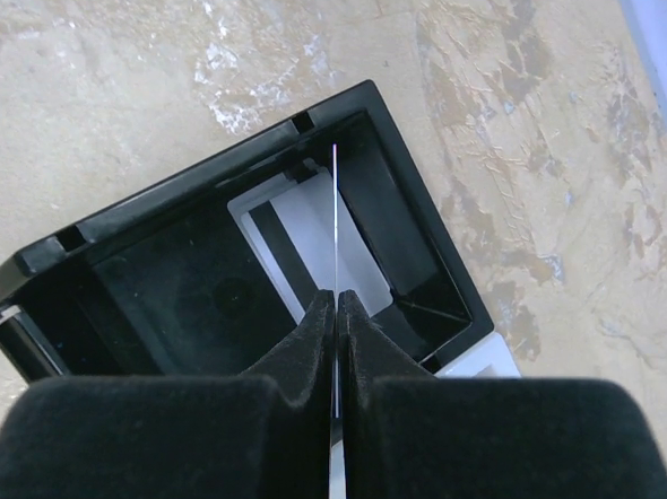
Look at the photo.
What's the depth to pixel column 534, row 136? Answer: roughly 291 millimeters
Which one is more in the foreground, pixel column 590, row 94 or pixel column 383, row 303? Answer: pixel column 383, row 303
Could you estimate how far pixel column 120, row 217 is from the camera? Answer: roughly 149 millimeters
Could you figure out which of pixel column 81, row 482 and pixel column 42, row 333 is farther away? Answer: pixel column 42, row 333
